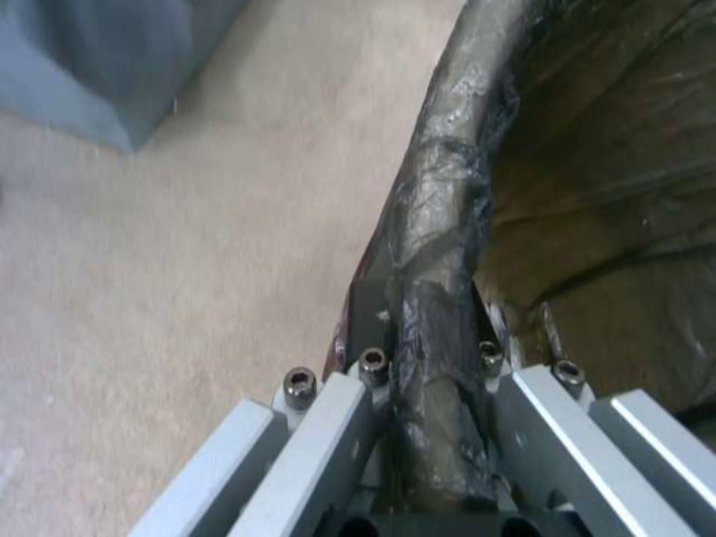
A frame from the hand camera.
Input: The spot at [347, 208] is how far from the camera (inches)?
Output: Approx. 22 inches
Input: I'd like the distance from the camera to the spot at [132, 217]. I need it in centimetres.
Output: Approx. 54 centimetres
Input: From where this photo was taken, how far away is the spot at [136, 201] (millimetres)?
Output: Approx. 549 millimetres
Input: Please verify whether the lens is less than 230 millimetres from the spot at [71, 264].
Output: No
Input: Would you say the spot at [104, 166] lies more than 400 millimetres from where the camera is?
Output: Yes
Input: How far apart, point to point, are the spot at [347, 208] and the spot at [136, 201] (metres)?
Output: Approx. 0.32 metres
